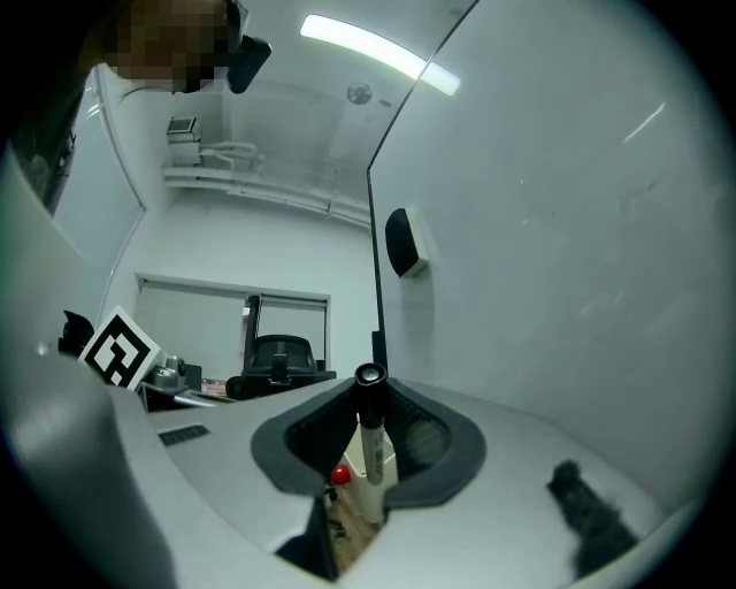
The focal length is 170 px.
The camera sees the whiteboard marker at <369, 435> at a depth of 10 centimeters.
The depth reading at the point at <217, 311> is 145 centimeters.
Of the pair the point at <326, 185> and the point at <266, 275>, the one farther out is the point at <326, 185>.
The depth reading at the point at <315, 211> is 199 centimeters.
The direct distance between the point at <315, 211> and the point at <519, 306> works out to 228 centimeters.
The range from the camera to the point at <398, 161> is 34 centimeters.
